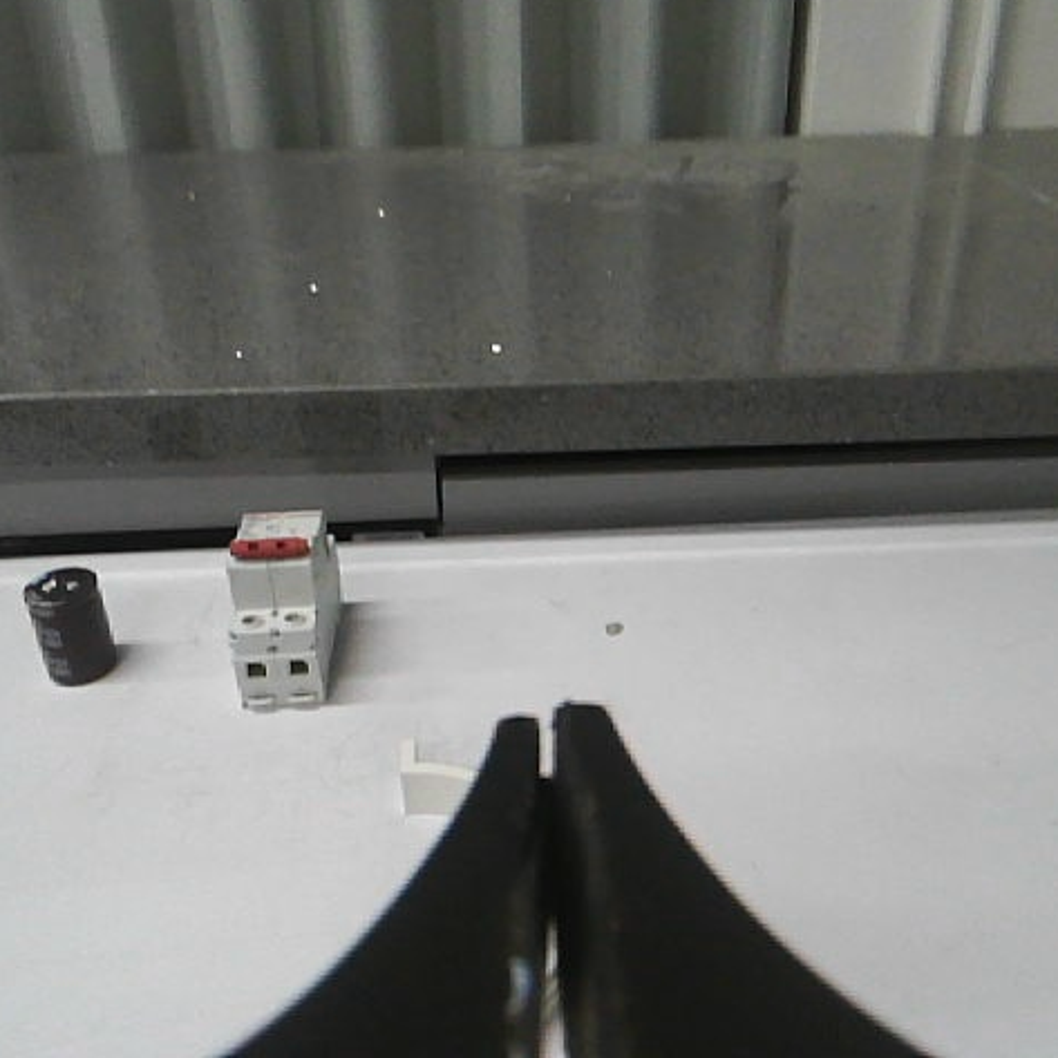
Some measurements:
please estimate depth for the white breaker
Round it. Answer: ~46 centimetres
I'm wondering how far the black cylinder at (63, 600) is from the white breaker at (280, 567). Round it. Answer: ~9 centimetres
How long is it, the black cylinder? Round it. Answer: ~5 centimetres
